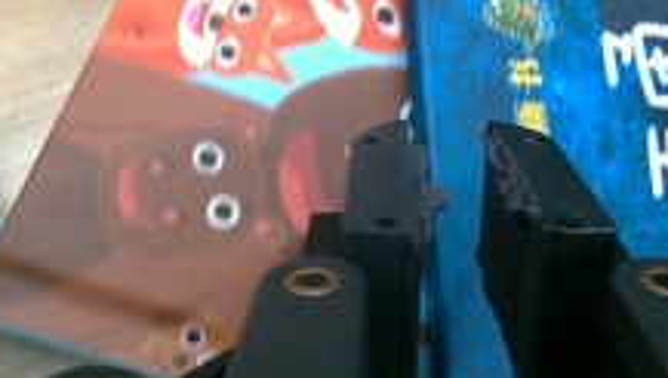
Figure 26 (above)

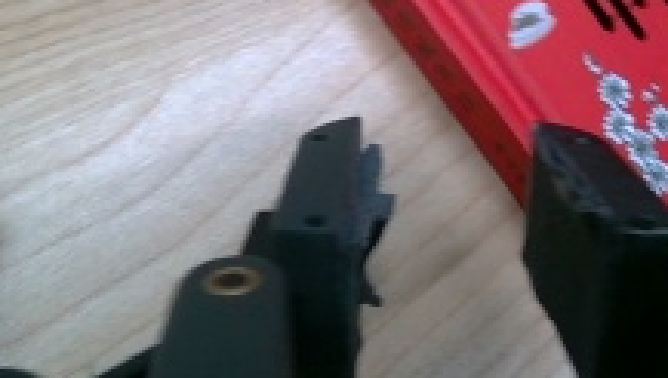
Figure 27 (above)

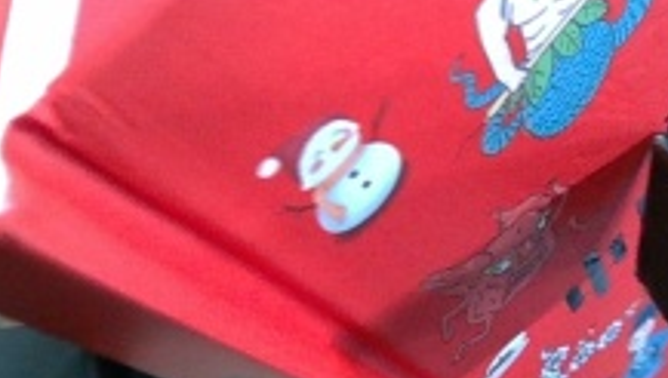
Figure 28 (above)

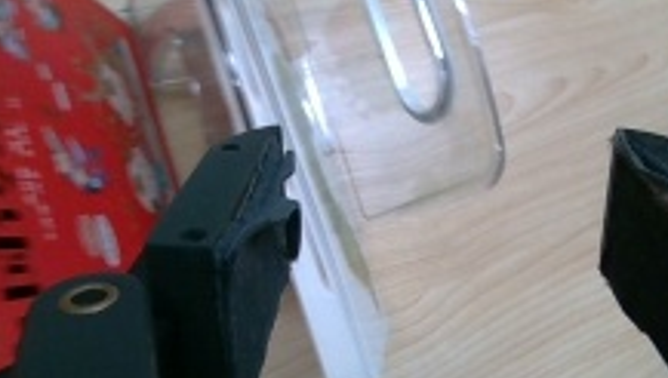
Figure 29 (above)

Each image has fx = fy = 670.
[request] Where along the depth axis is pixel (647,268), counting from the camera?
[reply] 87 millimetres.
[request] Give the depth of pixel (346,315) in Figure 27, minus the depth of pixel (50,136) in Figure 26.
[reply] -41 millimetres.
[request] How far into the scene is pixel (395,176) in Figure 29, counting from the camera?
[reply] 301 millimetres.
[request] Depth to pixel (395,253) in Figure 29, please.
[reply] 368 millimetres.
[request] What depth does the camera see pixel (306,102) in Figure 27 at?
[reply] 115 millimetres.
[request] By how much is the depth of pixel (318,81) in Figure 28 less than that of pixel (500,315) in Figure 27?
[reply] 44 millimetres.
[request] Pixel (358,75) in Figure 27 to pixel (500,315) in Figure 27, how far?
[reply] 49 millimetres.
